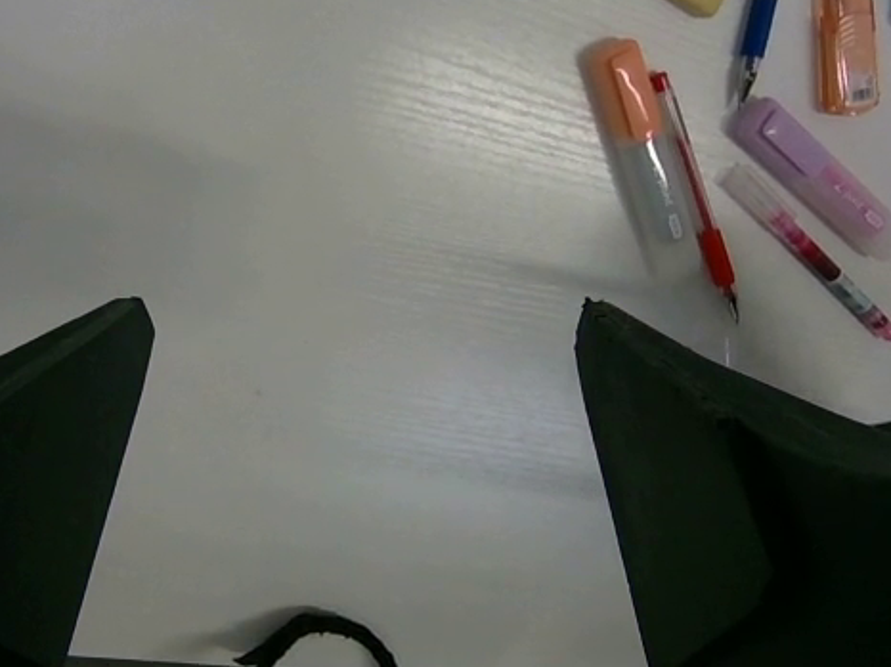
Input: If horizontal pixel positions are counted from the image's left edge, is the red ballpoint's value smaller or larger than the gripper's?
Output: larger
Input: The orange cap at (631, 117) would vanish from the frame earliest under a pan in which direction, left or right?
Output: left
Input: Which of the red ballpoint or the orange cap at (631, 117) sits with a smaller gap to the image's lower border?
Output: the red ballpoint
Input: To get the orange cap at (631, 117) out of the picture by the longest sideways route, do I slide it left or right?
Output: left
